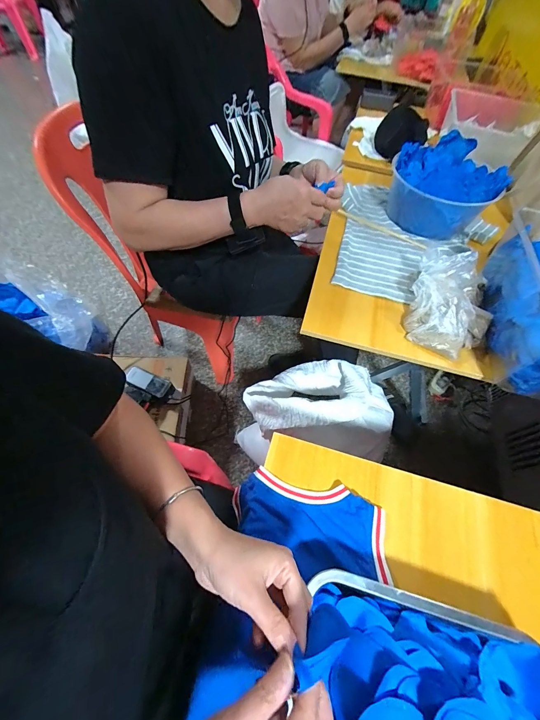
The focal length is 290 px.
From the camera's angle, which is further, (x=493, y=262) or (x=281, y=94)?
(x=281, y=94)

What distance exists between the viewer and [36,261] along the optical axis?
171.2 centimetres

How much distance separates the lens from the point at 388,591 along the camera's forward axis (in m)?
0.30

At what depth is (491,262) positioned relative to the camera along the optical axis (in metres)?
0.57

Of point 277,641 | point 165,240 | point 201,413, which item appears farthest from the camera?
point 201,413

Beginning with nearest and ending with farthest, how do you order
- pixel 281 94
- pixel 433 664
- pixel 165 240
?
pixel 433 664 → pixel 165 240 → pixel 281 94

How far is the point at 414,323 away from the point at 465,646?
43.0 cm

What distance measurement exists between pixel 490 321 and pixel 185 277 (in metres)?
0.62

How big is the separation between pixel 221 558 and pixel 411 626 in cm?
22.2

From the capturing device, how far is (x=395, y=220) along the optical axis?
0.72 metres

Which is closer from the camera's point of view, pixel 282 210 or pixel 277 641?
pixel 277 641

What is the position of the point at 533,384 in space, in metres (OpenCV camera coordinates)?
(0.397, 0.038, 0.431)

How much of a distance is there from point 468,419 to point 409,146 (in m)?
0.95

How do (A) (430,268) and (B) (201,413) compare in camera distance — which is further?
(B) (201,413)

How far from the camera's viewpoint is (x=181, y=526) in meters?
0.27

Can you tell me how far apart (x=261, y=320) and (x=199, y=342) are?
27.9 cm

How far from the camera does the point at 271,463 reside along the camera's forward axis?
0.42 metres

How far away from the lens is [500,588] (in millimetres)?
357

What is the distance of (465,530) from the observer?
0.39 m

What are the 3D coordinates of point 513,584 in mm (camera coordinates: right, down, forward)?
(311, 286, 364)

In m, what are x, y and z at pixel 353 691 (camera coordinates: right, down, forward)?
(0.078, 0.311, 0.268)

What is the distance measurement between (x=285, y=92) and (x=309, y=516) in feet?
7.03

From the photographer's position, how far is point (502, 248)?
0.56 m
